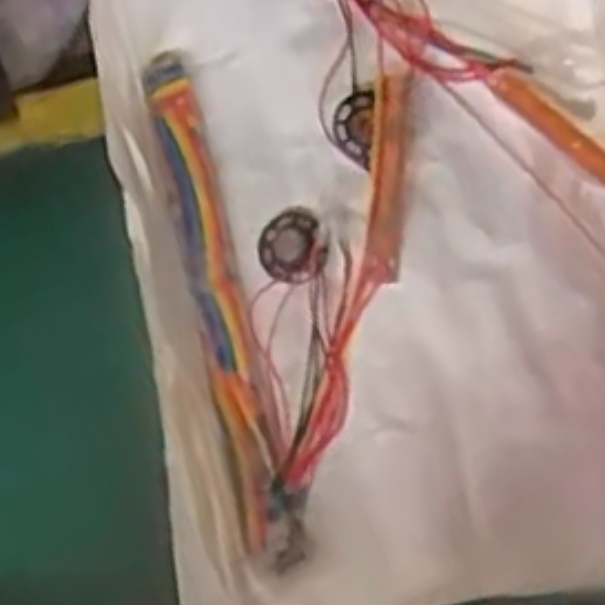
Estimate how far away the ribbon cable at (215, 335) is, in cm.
57.5
